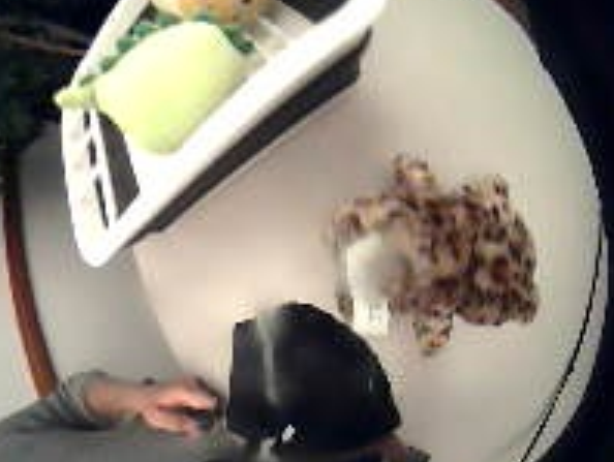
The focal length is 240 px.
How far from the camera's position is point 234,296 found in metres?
0.262

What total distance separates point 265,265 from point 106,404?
1.321ft

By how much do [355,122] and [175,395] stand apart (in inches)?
14.77

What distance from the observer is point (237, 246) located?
0.843 feet

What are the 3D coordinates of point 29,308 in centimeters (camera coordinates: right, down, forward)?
(-110.7, 31.7, 49.8)

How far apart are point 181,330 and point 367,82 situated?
0.374 meters

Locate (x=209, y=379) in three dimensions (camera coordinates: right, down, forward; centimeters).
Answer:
(-12.4, 21.6, 28.6)

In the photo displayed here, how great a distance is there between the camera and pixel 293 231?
0.236 metres

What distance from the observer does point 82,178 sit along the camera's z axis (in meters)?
0.208

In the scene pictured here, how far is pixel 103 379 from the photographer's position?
288 mm

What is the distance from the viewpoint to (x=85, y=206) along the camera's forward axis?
20.0 cm

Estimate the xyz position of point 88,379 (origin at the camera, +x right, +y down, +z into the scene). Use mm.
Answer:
(-399, 302, 277)

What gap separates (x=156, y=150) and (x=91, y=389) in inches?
18.61

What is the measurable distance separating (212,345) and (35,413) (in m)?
0.423

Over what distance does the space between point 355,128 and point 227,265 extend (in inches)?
7.49

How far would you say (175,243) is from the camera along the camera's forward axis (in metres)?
0.288

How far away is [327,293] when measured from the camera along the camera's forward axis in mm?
230

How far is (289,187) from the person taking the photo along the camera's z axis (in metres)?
0.234
